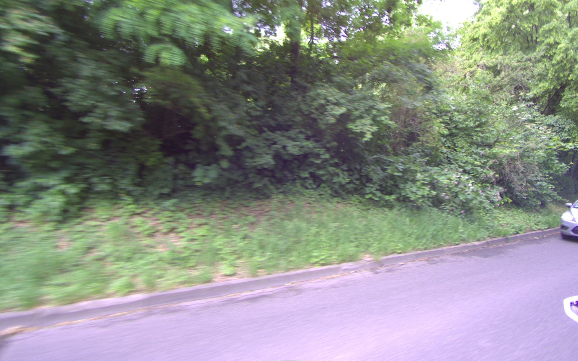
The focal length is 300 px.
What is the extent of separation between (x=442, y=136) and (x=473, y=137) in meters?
1.66

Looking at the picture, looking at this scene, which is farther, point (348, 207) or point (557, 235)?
point (557, 235)

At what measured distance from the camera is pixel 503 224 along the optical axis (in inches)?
371

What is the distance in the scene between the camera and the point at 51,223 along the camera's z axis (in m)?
4.57

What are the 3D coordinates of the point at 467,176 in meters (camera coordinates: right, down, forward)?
(6.25, -0.22, 10.48)

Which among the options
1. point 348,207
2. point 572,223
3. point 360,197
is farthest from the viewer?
point 572,223

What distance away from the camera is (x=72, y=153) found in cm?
542

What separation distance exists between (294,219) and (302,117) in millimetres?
2572

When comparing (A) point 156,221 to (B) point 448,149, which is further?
(B) point 448,149

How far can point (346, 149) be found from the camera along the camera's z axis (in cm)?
969

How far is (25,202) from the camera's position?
4.78 metres

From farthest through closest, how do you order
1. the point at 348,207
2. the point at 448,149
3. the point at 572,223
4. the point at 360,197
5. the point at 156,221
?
1. the point at 448,149
2. the point at 572,223
3. the point at 360,197
4. the point at 348,207
5. the point at 156,221

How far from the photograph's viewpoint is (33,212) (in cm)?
464

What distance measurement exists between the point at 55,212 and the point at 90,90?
194cm

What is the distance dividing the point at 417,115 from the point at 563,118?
972 cm

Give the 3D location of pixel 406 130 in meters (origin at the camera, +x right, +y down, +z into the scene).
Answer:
(4.59, -2.01, 11.78)

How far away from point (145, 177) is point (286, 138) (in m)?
3.02

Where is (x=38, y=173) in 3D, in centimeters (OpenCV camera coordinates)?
(-405, -14, 475)

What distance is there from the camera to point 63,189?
4924 millimetres

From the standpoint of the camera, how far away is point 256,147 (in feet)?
21.6

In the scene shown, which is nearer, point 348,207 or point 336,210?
point 336,210

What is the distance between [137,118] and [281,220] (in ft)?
10.2

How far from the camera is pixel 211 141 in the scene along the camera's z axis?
6.94 meters
